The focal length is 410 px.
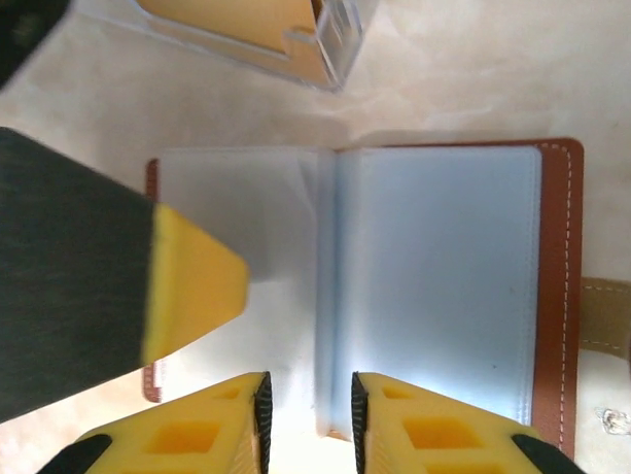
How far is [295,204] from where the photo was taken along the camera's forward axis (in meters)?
0.140

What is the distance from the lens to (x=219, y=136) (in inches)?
6.51

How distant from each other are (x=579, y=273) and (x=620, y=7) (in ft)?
0.257

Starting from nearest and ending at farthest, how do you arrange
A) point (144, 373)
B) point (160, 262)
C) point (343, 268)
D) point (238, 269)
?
point (160, 262), point (238, 269), point (343, 268), point (144, 373)

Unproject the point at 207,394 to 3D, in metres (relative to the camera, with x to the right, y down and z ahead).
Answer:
(-0.021, 0.030, 0.078)

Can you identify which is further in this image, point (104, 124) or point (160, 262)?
point (104, 124)

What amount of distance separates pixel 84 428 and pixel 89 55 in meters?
0.179

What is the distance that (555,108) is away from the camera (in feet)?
0.407

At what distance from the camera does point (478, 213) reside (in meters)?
0.121

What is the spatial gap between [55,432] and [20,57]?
17.5 cm

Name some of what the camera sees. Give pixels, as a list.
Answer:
- clear hard-plastic box [336, 49]

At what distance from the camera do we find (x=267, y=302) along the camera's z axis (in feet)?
0.469

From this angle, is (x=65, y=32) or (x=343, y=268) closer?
(x=343, y=268)

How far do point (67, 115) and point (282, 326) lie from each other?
15.3 cm

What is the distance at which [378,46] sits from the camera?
0.143m

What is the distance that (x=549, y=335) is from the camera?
0.117 m

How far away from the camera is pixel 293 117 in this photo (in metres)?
0.154

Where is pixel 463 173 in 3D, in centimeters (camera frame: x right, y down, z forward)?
(4.5, -1.9, 12.3)
